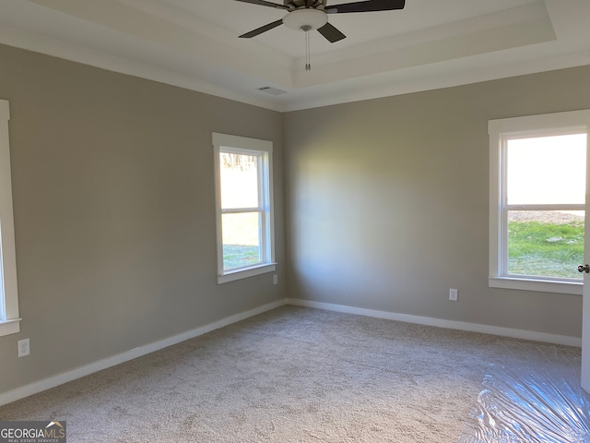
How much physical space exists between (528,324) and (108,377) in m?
3.68

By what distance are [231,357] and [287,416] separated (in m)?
1.09

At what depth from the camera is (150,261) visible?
3.75 metres

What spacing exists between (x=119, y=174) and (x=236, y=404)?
2065mm

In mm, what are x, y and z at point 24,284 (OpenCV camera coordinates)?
(-1888, 441, 2908)

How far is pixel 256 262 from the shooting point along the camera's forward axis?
16.6ft

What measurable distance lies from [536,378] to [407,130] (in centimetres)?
256

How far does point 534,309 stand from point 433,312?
0.93 metres

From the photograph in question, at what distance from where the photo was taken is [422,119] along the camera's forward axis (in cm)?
428

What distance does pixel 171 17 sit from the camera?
3207mm

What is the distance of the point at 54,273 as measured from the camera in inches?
121

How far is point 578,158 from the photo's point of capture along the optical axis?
3.66 metres

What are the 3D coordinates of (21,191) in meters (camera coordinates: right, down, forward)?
(-1.89, -0.21, 2.88)

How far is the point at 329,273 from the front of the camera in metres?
5.04

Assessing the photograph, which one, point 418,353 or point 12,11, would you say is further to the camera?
point 418,353

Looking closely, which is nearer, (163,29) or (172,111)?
(163,29)

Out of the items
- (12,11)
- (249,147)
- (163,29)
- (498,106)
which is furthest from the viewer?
(249,147)

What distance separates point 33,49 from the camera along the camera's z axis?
2914 millimetres

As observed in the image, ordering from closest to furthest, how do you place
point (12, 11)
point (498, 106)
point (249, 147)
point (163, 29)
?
point (12, 11) < point (163, 29) < point (498, 106) < point (249, 147)

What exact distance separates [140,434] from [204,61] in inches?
112

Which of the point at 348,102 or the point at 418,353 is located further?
the point at 348,102

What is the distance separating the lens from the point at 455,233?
4176mm

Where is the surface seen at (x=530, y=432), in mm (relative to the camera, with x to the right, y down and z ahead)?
(1346, 1203, 2381)
